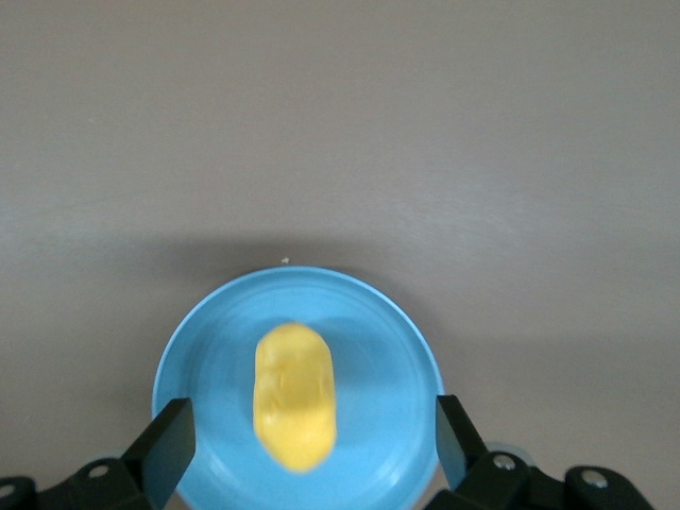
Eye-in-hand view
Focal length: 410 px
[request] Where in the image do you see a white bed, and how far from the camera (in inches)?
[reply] Not found.
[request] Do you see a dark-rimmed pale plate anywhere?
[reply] No.
